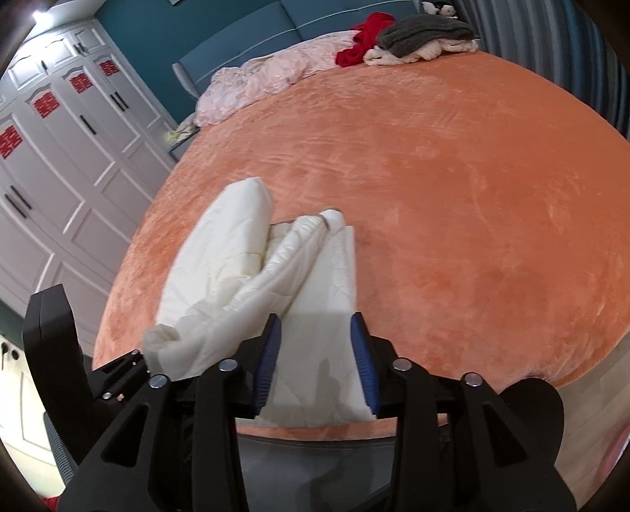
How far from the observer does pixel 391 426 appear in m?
0.188

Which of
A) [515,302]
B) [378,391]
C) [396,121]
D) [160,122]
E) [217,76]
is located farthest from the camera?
[160,122]

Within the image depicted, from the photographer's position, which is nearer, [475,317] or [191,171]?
[475,317]

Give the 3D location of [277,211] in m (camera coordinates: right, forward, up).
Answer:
(-0.069, 0.443, 0.082)

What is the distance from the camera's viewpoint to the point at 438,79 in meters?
0.542

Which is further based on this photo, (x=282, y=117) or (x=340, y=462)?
(x=282, y=117)

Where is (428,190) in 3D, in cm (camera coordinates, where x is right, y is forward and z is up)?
(16.7, 32.1, 9.6)

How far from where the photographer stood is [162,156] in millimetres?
1651

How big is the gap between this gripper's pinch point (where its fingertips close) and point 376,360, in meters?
0.052

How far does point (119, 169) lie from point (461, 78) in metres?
1.978

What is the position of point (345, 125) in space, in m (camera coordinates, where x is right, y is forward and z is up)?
(0.079, 0.540, 0.325)

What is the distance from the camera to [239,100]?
1191 mm

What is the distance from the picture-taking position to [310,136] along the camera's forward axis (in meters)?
0.581

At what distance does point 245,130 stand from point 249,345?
98.9 cm

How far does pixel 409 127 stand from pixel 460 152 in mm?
142

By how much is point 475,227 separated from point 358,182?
0.208 meters

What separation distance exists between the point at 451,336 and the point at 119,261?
1666 mm

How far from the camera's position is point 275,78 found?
1.092 metres

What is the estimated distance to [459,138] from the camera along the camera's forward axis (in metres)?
0.358

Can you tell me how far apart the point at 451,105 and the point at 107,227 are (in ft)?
5.820

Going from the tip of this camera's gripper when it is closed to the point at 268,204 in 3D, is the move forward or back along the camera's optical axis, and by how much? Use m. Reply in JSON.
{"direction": "forward", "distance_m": 0.141}

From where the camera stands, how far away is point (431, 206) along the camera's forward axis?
302 millimetres

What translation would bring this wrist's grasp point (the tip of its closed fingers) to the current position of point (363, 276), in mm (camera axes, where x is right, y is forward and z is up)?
(59, 161, 11)

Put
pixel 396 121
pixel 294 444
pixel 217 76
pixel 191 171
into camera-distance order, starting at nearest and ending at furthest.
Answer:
pixel 294 444, pixel 396 121, pixel 191 171, pixel 217 76

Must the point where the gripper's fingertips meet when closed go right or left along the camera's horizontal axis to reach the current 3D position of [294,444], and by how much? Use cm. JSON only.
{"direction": "left", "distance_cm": 2.4}

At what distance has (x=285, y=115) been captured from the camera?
0.776 meters
